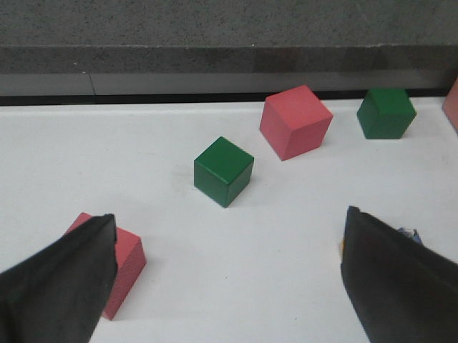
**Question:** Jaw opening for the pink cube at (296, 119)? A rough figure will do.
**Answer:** 3 inches.

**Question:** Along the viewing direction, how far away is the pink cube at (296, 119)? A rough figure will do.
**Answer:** 16 inches.

